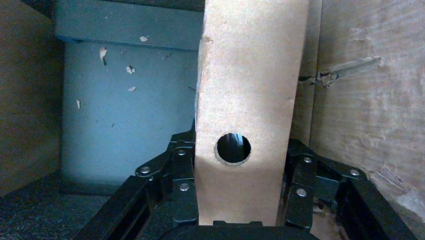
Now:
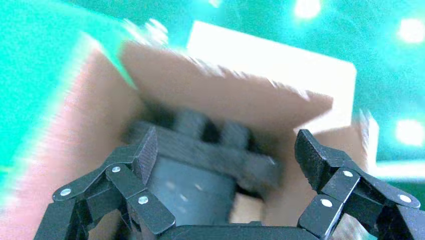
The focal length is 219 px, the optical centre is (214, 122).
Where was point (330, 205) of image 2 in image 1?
on the gripper
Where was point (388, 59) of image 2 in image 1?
out of view
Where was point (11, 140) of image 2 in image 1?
out of view
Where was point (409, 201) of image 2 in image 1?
on the gripper
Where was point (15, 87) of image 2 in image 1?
out of view
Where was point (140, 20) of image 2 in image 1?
out of view
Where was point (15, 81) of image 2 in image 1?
out of view
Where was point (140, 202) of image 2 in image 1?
on the gripper
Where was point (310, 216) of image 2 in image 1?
on the gripper
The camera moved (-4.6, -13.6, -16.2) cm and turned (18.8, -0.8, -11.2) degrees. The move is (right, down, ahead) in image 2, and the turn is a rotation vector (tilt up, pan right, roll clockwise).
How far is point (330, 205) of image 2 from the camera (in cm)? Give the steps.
Match in image 1: it moves with the camera, so can't triangulate
Depth by eye: about 8.1 cm
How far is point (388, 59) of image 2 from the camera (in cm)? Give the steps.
Match in image 1: out of view, so can't triangulate
Depth by eye: about 45.9 cm
